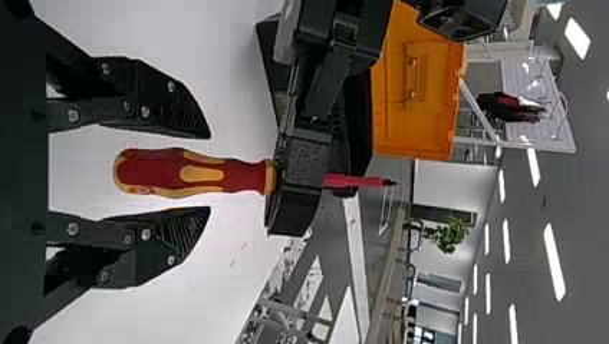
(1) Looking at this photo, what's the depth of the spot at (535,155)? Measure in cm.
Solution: 630.8 centimetres.
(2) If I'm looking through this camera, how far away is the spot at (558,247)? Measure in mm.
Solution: 4635 millimetres.
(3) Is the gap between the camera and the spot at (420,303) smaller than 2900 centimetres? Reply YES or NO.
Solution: YES.
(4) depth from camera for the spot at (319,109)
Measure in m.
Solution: 0.265 metres.
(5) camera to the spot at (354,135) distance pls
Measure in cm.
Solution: 75.4 centimetres.
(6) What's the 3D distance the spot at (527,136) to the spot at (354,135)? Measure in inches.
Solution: 30.5 inches.
